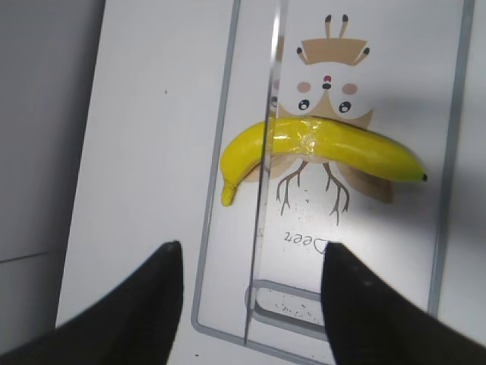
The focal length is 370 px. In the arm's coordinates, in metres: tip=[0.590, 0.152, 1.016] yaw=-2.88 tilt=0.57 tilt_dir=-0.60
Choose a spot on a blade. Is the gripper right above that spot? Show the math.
Blade: at (281, 14)
Going straight down, the gripper lands at: (348, 224)
Error right in the image ≈ -0.058 m
Error up in the image ≈ 0.196 m
Image right, in the arm's axes = (cos(yaw), sin(yaw)) = (cos(-2.88), sin(-2.88)) = (-0.966, -0.259)
Image up, in the arm's axes = (-sin(yaw), cos(yaw)) = (0.259, -0.966)
Move = error right × image right + error up × image up = -0.058 × (-0.966, -0.259) + 0.196 × (0.259, -0.966) = (0.107, -0.174) m
Target = tip + move = (0.590, 0.152) + (0.107, -0.174) = (0.697, -0.022) m
Distance to move = √(0.107² + (-0.174)²) = 0.204 m
Lined up (within 0.02 m)? 0.204 ≥ 0.02, so no
